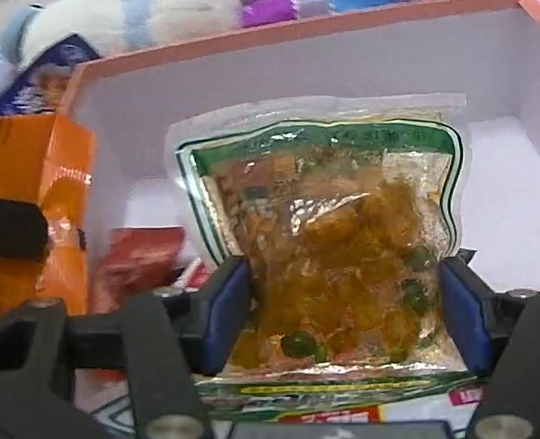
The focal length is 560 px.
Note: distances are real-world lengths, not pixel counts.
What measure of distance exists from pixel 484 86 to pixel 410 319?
334 millimetres

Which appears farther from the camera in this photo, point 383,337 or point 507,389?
point 383,337

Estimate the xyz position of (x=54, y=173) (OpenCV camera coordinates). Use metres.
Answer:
(-0.077, -0.014, 0.188)

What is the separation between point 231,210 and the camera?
0.160m

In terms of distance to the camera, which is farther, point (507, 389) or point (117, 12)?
point (117, 12)

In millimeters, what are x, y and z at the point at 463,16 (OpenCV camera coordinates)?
(141, -147, 375)

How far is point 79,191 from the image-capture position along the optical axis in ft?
0.642

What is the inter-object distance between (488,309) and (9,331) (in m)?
0.082

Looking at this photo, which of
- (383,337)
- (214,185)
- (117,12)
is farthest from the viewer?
(117,12)

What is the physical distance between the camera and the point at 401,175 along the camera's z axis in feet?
0.505

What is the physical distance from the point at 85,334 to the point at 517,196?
0.364 m

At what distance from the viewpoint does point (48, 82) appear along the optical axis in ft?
1.512

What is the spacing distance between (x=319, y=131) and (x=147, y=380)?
106 millimetres

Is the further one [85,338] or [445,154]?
[445,154]

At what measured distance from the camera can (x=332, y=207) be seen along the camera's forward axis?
152 millimetres

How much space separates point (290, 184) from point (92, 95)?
11.50 inches

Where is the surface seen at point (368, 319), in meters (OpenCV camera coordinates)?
(0.025, 0.026, 0.144)

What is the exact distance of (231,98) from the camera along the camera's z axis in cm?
41.6

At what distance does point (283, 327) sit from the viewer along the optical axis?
147 mm

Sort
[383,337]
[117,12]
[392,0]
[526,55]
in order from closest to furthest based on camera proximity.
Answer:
[383,337] < [526,55] < [117,12] < [392,0]

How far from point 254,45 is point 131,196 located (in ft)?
0.539

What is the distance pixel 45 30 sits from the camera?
48.9 cm

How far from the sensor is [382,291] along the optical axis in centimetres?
14.5
